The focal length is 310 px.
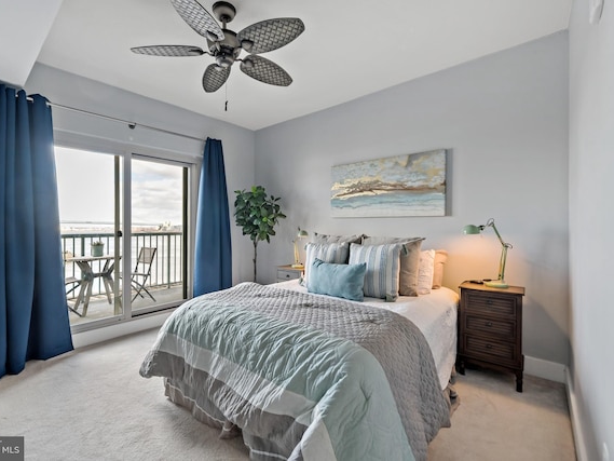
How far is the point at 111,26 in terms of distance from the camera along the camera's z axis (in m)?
2.21

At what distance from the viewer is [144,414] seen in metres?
1.96

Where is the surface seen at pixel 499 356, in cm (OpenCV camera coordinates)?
(146, 96, 239)

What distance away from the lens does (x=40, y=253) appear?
265cm

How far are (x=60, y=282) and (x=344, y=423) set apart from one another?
9.54ft

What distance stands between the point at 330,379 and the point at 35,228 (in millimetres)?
2931

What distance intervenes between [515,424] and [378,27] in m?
2.85

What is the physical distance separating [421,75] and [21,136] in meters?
3.70

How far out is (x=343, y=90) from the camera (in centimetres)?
336

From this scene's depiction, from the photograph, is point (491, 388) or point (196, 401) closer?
point (196, 401)

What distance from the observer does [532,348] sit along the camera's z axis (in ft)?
8.52

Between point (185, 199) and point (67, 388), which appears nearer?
point (67, 388)

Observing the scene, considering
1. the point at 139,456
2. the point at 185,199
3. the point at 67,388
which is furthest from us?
the point at 185,199

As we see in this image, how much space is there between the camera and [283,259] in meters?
4.43

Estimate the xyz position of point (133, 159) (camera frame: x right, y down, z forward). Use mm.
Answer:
(-2024, -827, 3462)

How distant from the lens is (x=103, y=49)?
8.15 ft

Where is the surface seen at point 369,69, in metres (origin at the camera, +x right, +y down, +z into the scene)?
(0.59, -1.53, 2.93)

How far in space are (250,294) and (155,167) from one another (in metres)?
2.38

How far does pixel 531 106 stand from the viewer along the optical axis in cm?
257

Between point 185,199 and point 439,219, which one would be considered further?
point 185,199

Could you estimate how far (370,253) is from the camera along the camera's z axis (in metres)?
2.59

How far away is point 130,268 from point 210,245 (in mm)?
972

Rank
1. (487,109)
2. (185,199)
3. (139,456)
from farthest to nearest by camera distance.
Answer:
(185,199), (487,109), (139,456)
